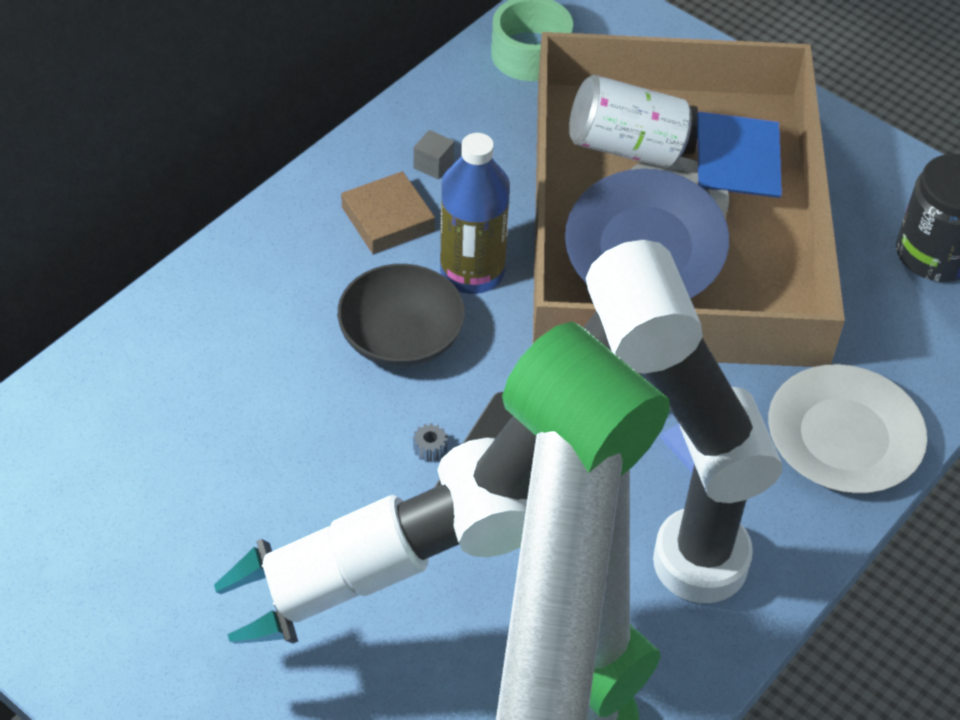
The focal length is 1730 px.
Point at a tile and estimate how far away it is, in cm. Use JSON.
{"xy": [739, 154], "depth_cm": 183.5}
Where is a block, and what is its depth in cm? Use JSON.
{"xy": [433, 154], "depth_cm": 186.4}
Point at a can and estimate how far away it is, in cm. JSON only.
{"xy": [630, 121], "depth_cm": 176.6}
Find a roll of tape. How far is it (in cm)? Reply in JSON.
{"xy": [525, 21], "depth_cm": 202.6}
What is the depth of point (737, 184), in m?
1.820
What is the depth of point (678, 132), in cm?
178.1
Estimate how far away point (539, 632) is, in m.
1.012
